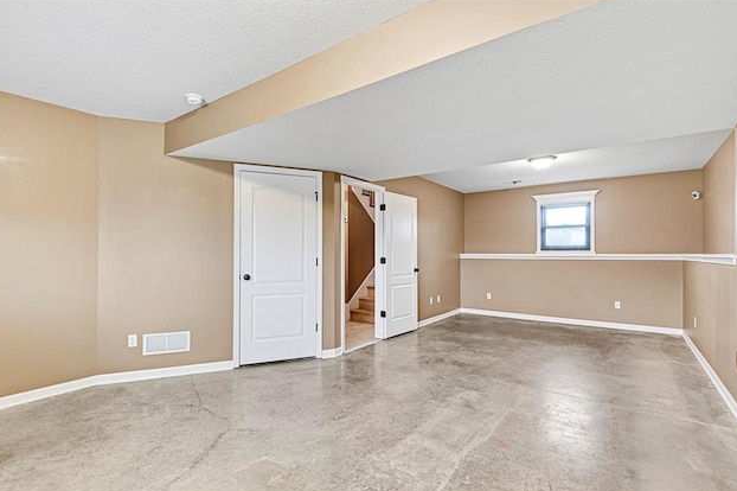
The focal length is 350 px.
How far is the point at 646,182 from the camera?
544 cm

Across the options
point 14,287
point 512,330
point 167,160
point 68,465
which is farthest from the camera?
point 512,330

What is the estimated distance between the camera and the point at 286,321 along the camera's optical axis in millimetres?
4021

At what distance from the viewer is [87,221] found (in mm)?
3204

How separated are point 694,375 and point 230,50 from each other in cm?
496

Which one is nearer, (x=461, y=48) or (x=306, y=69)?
(x=461, y=48)

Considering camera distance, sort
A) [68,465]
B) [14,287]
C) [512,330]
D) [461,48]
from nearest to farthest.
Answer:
[461,48], [68,465], [14,287], [512,330]

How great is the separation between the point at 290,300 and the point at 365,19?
2959 mm

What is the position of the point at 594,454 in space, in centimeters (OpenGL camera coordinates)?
(137, -127, -213)

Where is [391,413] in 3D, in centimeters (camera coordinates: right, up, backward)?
(18, -129, -270)

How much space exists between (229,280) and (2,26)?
2.46 meters

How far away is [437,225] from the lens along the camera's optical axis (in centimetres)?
639

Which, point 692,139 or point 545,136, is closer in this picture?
point 545,136

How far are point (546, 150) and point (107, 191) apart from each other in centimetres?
411

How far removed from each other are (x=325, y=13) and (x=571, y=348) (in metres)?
4.65

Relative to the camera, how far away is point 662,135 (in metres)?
2.87

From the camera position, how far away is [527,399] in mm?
2936

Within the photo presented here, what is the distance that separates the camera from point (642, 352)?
4.28 meters

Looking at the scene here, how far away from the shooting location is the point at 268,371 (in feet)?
12.0

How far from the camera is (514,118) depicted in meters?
2.53

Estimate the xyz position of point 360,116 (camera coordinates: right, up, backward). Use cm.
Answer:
(-5, 91, -250)

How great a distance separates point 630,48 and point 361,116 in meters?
1.53

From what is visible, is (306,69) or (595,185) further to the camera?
(595,185)
